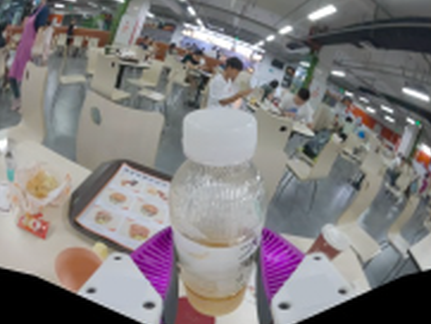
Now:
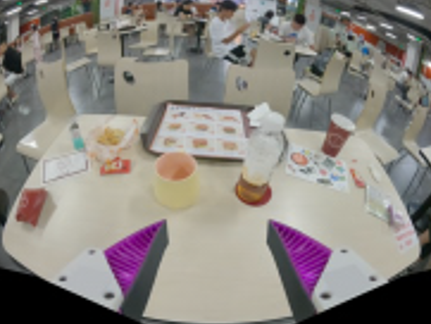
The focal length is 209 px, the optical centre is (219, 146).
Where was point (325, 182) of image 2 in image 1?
hidden
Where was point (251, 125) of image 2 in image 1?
hidden
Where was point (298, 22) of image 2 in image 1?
[301, 97]
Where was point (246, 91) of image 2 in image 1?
hidden
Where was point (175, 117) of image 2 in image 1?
[123, 185]
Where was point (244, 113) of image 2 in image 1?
hidden
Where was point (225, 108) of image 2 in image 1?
hidden
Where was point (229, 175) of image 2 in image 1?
hidden
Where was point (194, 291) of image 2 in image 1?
out of view
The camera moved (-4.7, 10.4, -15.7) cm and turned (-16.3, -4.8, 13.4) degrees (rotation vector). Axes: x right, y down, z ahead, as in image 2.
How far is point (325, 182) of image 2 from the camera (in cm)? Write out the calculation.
Same point in image 1: hidden, so can't triangulate
Estimated depth ≈ 53.2 cm
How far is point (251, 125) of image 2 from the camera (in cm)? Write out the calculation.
Same point in image 1: hidden, so can't triangulate
Estimated depth ≈ 69.7 cm
